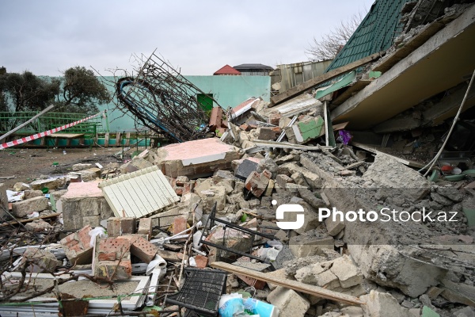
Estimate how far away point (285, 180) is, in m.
5.391
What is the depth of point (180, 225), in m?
4.707
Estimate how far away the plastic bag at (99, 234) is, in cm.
446.5
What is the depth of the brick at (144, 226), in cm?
462.9
